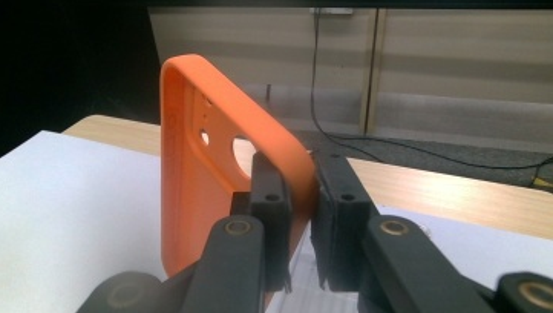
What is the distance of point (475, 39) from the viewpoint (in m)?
1.258

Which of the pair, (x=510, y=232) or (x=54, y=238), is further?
(x=54, y=238)

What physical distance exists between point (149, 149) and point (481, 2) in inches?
34.49

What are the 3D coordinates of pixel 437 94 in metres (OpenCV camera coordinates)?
(0.684, -0.265, 1.432)

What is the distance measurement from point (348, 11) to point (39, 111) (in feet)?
4.363

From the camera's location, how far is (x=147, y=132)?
0.602 metres

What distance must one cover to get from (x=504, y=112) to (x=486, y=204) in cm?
158.2

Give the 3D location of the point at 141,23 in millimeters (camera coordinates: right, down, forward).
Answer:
(-517, -508, 1250)

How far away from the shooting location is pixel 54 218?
415 millimetres

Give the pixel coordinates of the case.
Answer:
[202,177]

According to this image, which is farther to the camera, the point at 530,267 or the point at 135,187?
the point at 135,187

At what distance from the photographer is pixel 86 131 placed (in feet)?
2.043

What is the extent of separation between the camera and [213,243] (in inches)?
2.50

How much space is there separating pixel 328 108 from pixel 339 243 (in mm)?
1755

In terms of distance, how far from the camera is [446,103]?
5.777 ft

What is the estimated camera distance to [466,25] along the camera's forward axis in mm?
1239

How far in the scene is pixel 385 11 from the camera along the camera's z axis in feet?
4.259

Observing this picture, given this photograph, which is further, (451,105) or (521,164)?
(451,105)
